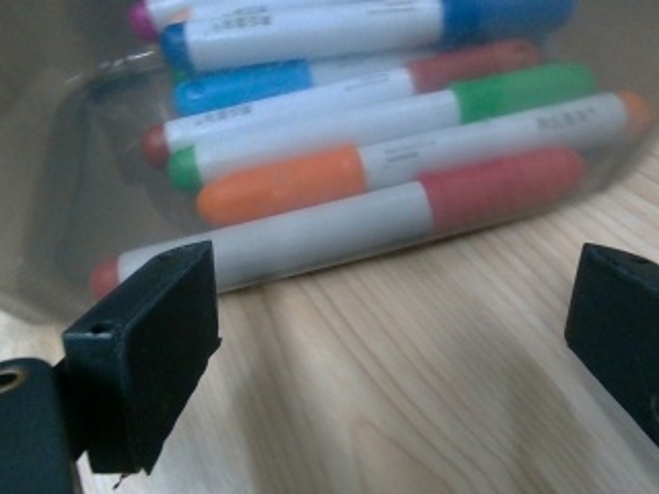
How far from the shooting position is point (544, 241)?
12.9 cm

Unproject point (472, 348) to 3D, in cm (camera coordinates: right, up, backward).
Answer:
(3.7, -2.6, -11.3)

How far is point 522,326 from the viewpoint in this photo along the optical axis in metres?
0.115

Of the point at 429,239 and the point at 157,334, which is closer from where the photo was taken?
the point at 157,334

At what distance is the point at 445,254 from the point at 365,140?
0.040 meters

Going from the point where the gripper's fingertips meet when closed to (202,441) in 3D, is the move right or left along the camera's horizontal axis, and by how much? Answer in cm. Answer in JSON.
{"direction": "left", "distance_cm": 4.4}

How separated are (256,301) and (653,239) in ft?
0.382

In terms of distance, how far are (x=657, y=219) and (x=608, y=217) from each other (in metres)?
0.014

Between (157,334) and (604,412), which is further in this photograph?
(604,412)

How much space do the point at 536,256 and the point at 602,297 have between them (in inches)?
1.88

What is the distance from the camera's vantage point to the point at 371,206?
12.1cm

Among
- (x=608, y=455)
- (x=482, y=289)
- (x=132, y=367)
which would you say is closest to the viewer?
(x=132, y=367)

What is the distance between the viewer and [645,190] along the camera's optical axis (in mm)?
136

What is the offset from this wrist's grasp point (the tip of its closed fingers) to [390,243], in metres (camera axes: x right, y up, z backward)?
(0.004, 0.007, -0.013)

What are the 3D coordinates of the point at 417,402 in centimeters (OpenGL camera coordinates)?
(2.1, -3.7, -10.7)

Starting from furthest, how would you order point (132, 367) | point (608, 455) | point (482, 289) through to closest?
1. point (482, 289)
2. point (608, 455)
3. point (132, 367)

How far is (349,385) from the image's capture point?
111mm

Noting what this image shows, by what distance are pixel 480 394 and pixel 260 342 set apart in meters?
0.058

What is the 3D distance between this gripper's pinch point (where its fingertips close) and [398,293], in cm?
1.5

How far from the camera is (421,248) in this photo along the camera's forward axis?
132 mm

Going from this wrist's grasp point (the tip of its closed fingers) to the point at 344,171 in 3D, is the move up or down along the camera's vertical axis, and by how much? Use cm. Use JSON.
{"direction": "up", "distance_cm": 2.7}

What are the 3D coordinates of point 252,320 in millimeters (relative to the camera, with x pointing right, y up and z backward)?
(-21, -20, -126)

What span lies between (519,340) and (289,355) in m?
0.060

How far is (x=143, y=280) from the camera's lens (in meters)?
0.075

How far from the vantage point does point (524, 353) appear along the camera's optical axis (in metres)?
0.111

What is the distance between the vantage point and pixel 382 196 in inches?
4.77
